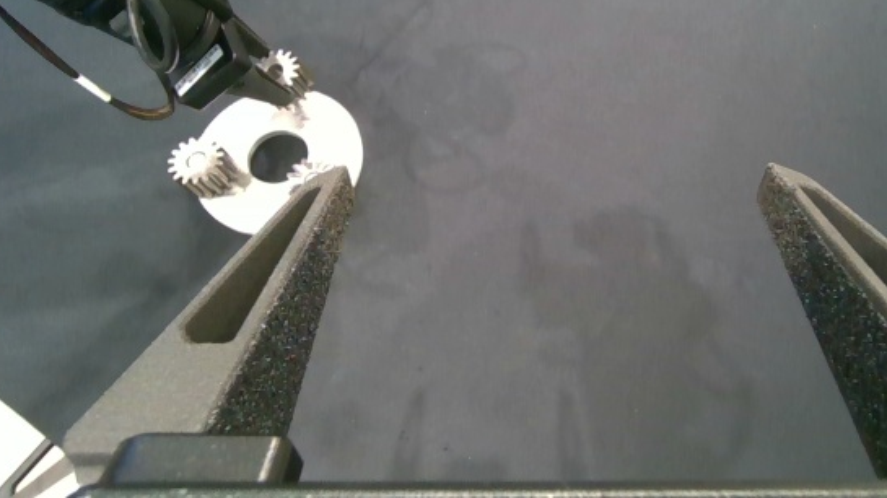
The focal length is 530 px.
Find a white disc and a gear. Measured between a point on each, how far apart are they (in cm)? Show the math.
White disc: at (251, 121), depth ≈ 44.9 cm
Gear: at (204, 171), depth ≈ 41.3 cm
Offset across the image ≈ 5.0 cm
Depth offset = 44.9 - 41.3 = 3.6 cm
Total distance = √(offset across the image² + depth offset²) = √(5.0² + 3.6²) = 6.2 cm
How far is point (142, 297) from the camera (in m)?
0.398
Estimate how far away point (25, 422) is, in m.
0.362
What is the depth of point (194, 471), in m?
0.061
